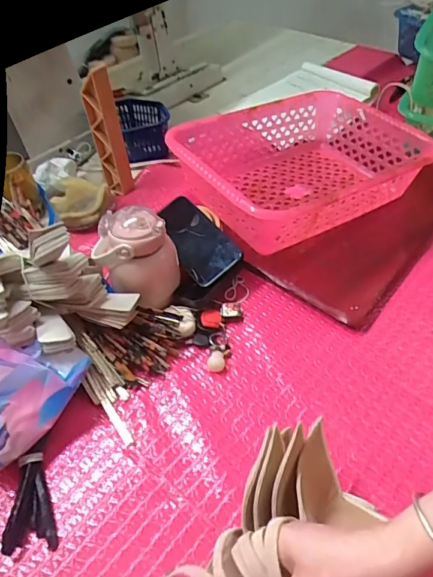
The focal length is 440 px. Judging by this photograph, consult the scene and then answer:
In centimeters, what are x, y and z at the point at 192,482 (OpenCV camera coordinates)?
(-2.5, 20.2, 46.1)

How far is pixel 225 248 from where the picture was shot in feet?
2.032

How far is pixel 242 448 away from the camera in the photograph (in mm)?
485

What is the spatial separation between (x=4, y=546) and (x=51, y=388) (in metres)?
0.151

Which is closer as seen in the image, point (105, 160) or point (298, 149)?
point (105, 160)

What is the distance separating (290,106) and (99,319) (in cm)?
52.3

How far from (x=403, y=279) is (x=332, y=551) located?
0.438m

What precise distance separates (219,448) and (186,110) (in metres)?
0.803

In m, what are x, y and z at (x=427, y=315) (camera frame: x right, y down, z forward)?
(0.286, 0.036, 0.603)

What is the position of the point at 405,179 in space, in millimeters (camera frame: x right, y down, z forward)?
(291, -168, 682)

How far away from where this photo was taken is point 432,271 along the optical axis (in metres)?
0.653

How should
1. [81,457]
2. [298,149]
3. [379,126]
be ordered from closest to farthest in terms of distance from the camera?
1. [81,457]
2. [379,126]
3. [298,149]

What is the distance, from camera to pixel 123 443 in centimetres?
49.2

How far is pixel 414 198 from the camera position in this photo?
2.337 feet

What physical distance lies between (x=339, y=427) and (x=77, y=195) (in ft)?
1.670

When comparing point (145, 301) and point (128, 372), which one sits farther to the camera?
point (145, 301)

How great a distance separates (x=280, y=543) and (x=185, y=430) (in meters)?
0.200

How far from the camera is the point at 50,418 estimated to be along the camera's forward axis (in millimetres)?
475

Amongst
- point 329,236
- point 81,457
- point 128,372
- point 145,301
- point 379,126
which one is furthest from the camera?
point 379,126

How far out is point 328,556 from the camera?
0.295 m

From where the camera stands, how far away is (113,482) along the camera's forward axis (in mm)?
462

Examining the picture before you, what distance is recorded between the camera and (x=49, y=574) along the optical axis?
0.411m

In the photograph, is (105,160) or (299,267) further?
(105,160)
